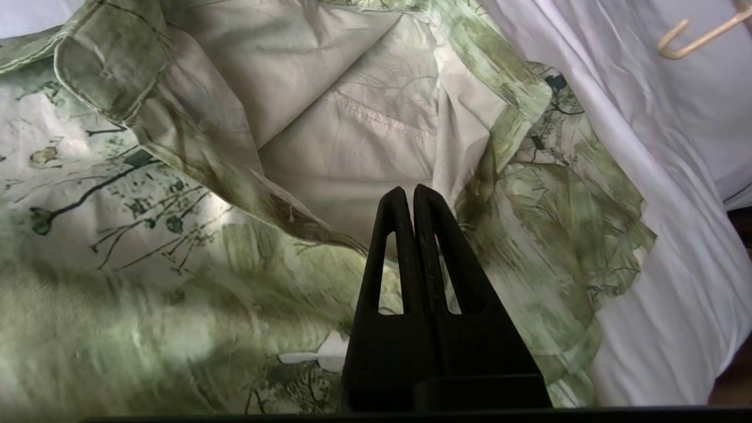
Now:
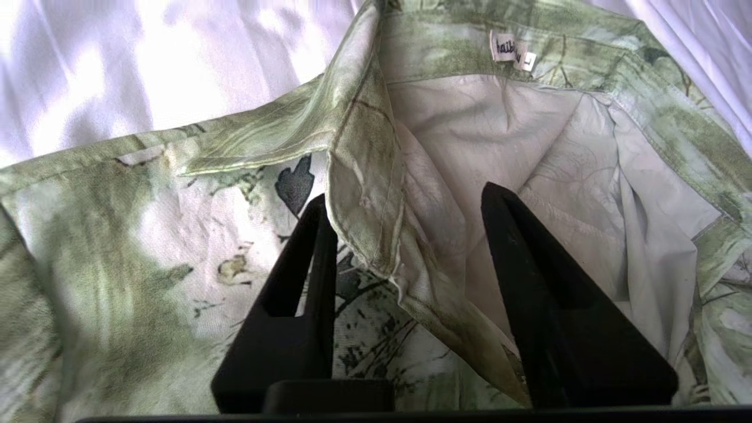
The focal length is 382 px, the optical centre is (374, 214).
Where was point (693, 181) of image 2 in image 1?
[484, 78]
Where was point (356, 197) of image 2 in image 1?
[94, 69]
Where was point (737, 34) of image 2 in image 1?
out of view
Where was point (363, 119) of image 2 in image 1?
[111, 16]
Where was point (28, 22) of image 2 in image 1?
out of view
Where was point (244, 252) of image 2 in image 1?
[55, 145]
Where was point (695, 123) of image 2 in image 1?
[476, 27]
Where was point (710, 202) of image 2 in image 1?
[497, 94]
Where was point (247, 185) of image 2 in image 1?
[51, 91]
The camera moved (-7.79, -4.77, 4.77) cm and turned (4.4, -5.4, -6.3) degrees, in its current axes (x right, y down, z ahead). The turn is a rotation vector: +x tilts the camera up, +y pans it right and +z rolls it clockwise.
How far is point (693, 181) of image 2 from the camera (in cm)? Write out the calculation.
In image 1: (484, 78)
Lens distortion: small
With the camera's turn undone = (484, 78) rotated by (-4.4, 5.4, 6.3) degrees = (534, 121)
Parallax in x = 534 − 693 = -159 px
Pixels from centre = 534 − 374 = 160 px
Depth = (focal length × move right − pixels from centre × move ahead) ÷ parallax = (382 × (-7.79) − 160 × 4.77) ÷ (-159) = (-2975.78 − 763.2) ÷ (-159) = -3738.98 ÷ (-159) = 23.5 cm
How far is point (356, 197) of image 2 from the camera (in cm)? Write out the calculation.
In image 1: (94, 69)
Lens distortion: small
With the camera's turn undone = (94, 69) rotated by (-4.4, 5.4, 6.3) degrees = (167, 84)
Parallax in x = 167 − 356 = -189 px
Pixels from centre = 167 − 374 = -207 px
Depth = (focal length × move right − pixels from centre × move ahead) ÷ parallax = (382 × (-7.79) − (-207) × 4.77) ÷ (-189) = (-2975.78 − (-987.39)) ÷ (-189) = -1988.39 ÷ (-189) = 10.5 cm
